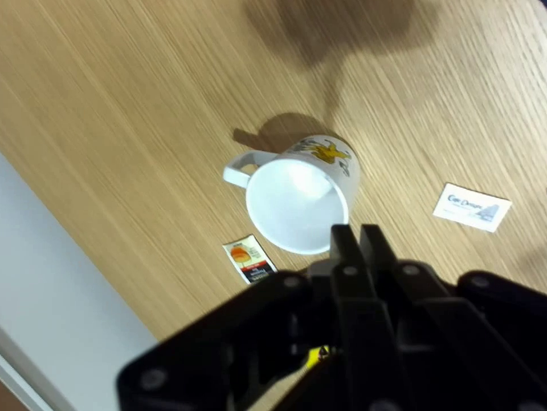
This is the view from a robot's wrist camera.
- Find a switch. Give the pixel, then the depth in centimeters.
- Not in frame
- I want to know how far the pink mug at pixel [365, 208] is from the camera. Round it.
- Pink mug not found
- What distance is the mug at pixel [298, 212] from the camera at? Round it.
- Around 41 centimeters
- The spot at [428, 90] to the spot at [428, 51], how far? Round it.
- Around 3 centimeters
